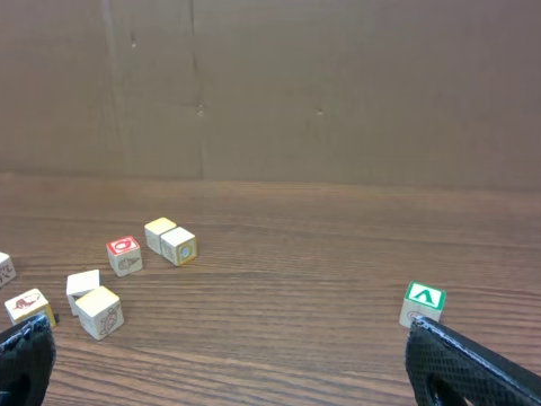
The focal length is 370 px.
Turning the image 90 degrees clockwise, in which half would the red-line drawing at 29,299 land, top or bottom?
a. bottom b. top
b. top
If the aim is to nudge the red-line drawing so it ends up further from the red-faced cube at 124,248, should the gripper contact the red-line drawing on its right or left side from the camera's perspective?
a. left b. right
b. right
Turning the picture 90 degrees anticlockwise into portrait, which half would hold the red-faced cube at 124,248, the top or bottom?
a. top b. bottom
b. bottom
